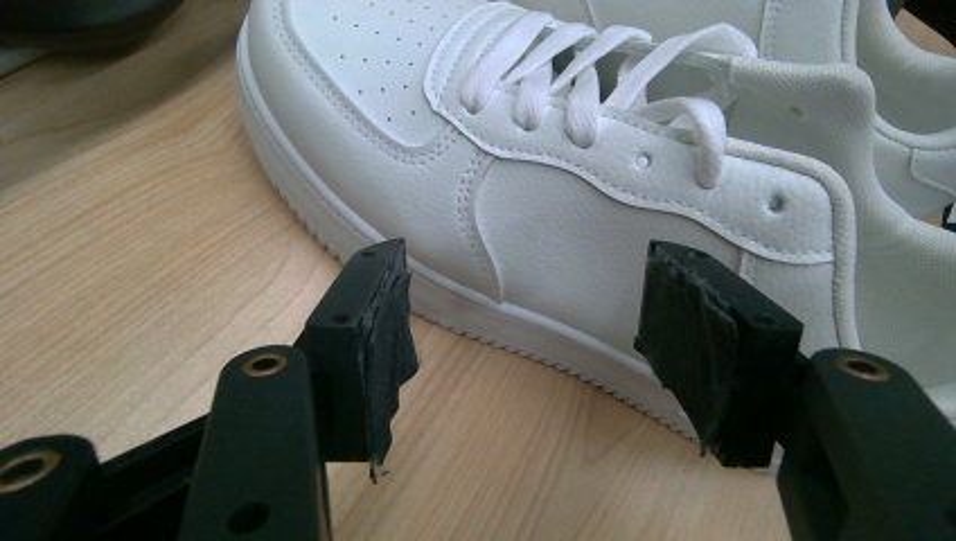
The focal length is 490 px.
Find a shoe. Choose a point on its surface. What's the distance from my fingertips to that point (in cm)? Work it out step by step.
Where the fingertips would meet: pixel (522, 298), depth ≈ 11.2 cm
Shoe: pixel (429, 143), depth ≈ 14.2 cm
Forward = object depth - fingertip depth = 14.2 - 11.2 = 3.0 cm
Right of the fingertips ≈ -2.4 cm
Down from the fingertips ≈ -4.3 cm
Straight-line distance = sqrt(forward^2 + right^2 + down^2) = sqrt(3.0^2 + (-2.4)^2 + (-4.3)^2) = 5.8 cm
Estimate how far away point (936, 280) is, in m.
0.15
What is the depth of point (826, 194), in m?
0.11
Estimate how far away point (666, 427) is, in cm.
18.6
